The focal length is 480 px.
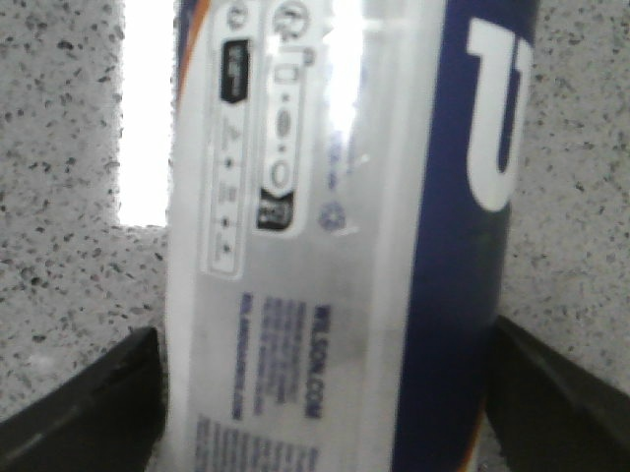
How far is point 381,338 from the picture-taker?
0.250 ft

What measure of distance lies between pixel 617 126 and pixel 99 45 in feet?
0.534

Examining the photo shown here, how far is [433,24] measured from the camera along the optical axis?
0.230ft

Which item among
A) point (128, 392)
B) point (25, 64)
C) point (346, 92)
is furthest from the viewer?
point (25, 64)

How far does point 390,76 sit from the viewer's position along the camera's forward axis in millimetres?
70

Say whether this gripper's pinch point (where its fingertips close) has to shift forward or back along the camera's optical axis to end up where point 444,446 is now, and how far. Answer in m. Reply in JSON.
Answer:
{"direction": "back", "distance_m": 0.031}

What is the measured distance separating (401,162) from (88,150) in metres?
0.103

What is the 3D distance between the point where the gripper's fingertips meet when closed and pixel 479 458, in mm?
92

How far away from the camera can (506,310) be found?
0.164 m

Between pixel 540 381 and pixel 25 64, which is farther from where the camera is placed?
pixel 25 64

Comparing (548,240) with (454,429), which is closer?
(454,429)

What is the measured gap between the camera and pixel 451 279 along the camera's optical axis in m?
0.079

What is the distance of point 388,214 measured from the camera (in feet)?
0.241

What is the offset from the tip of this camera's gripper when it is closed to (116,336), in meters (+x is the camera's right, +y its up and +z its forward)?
(-0.062, -0.002, 0.031)

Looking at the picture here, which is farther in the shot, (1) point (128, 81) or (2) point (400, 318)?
(1) point (128, 81)

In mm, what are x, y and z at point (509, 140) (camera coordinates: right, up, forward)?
(34, 14, 83)

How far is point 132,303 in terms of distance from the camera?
147mm

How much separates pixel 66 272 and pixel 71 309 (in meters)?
0.011

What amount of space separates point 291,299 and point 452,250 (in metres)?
0.027

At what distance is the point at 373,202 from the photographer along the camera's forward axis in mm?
73

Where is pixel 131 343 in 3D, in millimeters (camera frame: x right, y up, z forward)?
(-38, -25, 102)

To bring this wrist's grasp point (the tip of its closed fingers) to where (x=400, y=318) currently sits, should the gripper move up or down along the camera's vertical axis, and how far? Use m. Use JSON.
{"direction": "up", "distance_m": 0.017}

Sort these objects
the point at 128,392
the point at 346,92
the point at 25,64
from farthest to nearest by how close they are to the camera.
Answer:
the point at 25,64
the point at 128,392
the point at 346,92

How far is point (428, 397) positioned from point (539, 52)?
123 mm

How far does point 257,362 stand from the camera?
3.04 inches

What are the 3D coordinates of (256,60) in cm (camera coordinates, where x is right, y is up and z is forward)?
(-0.8, 2.4, 7.2)
